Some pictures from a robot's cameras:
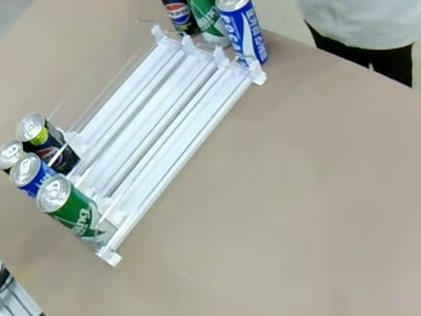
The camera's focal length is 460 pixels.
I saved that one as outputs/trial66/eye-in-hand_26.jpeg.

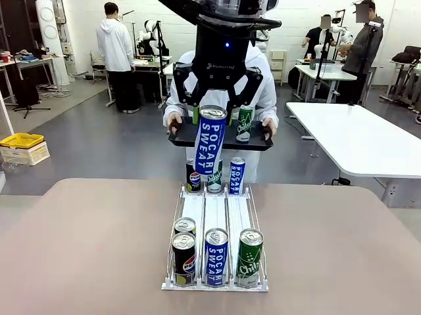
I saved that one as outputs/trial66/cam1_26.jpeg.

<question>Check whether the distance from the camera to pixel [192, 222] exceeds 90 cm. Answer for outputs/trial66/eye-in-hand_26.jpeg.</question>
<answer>no</answer>
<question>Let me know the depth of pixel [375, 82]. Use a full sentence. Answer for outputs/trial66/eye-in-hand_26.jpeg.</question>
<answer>Along the camera's viewing axis, pixel [375, 82] is 67.7 cm out.</answer>
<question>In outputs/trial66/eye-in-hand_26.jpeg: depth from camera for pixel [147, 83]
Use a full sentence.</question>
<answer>The camera is separated from pixel [147, 83] by 80.9 cm.</answer>
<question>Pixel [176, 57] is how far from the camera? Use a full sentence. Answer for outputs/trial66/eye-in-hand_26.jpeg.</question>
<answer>Relative to the camera, pixel [176, 57] sits at a depth of 82.0 cm.</answer>
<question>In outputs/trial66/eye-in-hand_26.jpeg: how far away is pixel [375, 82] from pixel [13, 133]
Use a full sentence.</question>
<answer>The direct distance between pixel [13, 133] and pixel [375, 82] works out to 67.3 cm.</answer>
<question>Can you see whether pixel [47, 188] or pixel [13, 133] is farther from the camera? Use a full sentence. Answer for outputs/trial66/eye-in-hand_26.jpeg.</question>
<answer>Of pixel [47, 188] and pixel [13, 133], the camera is farther from pixel [13, 133].</answer>
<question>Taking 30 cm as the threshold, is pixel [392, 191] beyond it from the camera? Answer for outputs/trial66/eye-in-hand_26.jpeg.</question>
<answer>yes</answer>
